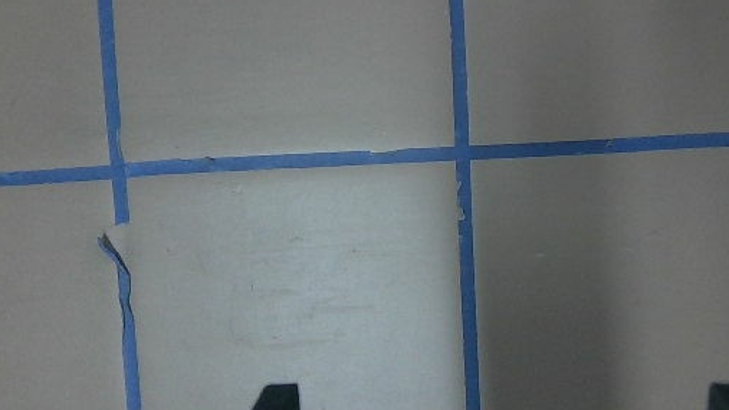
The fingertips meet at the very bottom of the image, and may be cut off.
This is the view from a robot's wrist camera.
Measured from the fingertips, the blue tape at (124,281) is 39.1 cm away.
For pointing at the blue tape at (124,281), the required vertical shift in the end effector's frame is down.
